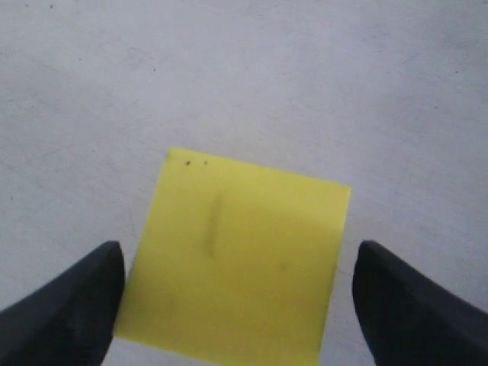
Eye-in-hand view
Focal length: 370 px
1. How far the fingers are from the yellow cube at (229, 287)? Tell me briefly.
The yellow cube at (229, 287) is located 0.5 in from the end effector's fingertips.
